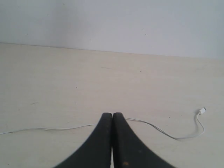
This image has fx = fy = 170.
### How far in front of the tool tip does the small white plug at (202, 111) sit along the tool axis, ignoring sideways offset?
271 millimetres

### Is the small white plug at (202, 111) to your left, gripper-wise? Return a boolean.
false

